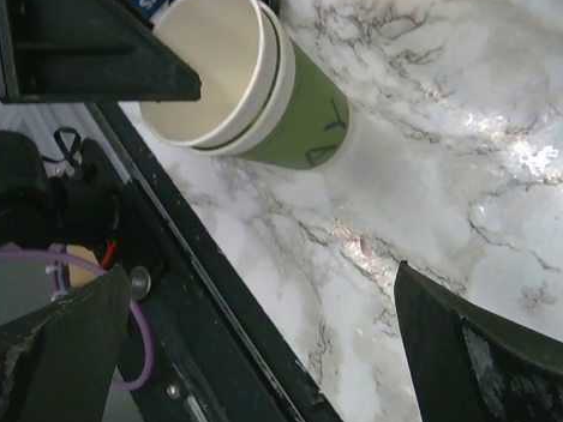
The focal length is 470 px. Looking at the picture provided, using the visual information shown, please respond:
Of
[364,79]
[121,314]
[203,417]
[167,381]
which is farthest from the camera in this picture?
[167,381]

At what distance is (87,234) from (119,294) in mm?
319

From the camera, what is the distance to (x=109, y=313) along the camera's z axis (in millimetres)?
132

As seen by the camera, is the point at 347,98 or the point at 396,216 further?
the point at 347,98

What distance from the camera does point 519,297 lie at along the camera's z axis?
257mm

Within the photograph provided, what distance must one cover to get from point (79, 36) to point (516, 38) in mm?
239

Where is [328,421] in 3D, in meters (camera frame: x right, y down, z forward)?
(0.032, 0.142, 0.314)

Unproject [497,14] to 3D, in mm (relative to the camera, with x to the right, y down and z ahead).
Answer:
(131, -119, 286)

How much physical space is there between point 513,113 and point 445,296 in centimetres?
19.9

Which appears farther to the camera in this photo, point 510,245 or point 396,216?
point 396,216

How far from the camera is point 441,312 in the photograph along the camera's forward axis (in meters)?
0.11

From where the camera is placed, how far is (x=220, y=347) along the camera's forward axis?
0.37m

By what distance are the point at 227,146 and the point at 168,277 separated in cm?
20.9

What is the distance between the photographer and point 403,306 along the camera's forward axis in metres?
0.14

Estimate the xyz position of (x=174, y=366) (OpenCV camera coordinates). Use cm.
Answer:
(-9.0, 13.1, 39.3)

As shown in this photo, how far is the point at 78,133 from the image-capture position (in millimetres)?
528

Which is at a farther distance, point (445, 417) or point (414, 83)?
point (414, 83)

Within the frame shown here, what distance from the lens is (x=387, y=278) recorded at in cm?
30.2

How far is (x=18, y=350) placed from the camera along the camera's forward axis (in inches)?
3.41

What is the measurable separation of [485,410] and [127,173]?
0.44m

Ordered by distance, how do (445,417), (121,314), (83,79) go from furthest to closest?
1. (83,79)
2. (121,314)
3. (445,417)

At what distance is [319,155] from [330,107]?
0.118 feet

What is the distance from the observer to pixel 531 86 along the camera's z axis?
27.0 centimetres
